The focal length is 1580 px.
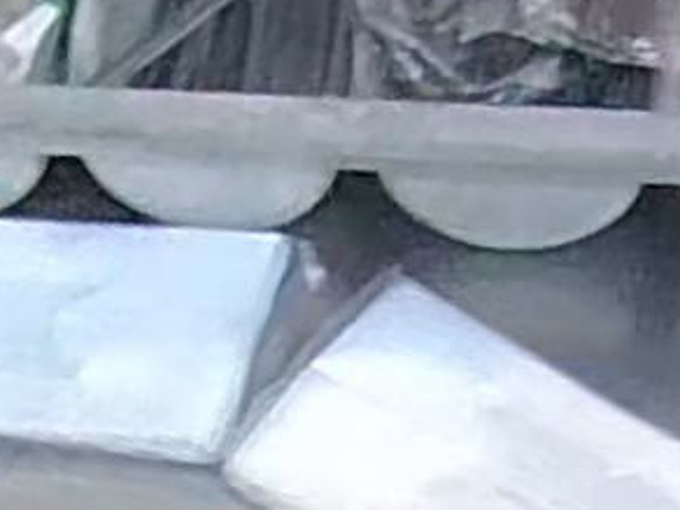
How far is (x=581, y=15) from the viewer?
59.1cm

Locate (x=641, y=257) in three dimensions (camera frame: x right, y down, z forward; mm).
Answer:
(121, 1, 627)

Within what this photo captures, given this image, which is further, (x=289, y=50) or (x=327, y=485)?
(x=289, y=50)

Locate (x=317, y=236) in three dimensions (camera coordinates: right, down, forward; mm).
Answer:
(-9, -7, 624)

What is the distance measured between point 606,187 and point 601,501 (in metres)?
0.118

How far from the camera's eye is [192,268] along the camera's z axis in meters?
0.622

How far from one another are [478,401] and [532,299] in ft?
0.225

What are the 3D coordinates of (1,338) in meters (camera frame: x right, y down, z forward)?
(-0.128, 0.031, 0.607)

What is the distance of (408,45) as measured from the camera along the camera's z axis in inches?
22.74

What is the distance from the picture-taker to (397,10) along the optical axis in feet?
1.899

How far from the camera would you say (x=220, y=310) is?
1.995ft

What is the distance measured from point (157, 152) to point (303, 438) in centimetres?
12.1

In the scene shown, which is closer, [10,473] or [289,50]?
[10,473]

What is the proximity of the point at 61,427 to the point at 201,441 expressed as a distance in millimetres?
52

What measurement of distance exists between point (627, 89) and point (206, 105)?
0.523 feet

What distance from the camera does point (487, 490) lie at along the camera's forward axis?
561mm

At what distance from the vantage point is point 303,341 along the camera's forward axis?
23.52 inches

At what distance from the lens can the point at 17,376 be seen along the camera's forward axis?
1.950ft

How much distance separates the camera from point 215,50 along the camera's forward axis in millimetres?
649

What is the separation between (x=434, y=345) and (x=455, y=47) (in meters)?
0.112

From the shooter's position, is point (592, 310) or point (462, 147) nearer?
point (462, 147)
